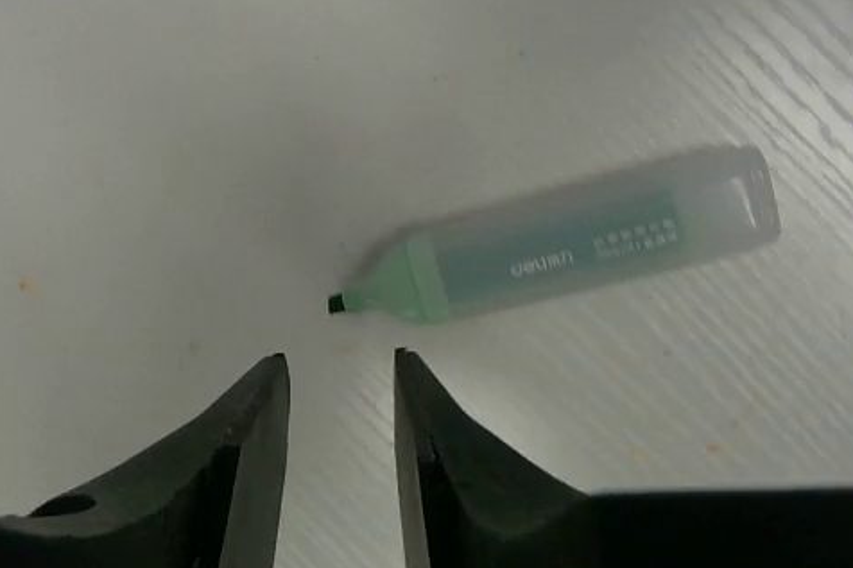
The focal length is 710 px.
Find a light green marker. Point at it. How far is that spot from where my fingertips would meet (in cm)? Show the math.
Where the fingertips would meet: at (340, 367), depth ≈ 14.9 cm
Light green marker: at (697, 206), depth ≈ 16.0 cm
Ahead = object depth - fingertip depth = 16.0 - 14.9 = 1.1 cm
Right of the fingertips ≈ 8.1 cm
Down from the fingertips ≈ -3.5 cm
Straight-line distance = √(ahead² + right² + down²) = √(1.1² + 8.1² + (-3.5)²) = 8.9 cm
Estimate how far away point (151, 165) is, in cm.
18.9
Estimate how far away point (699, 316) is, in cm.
16.4
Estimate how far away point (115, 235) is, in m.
0.20
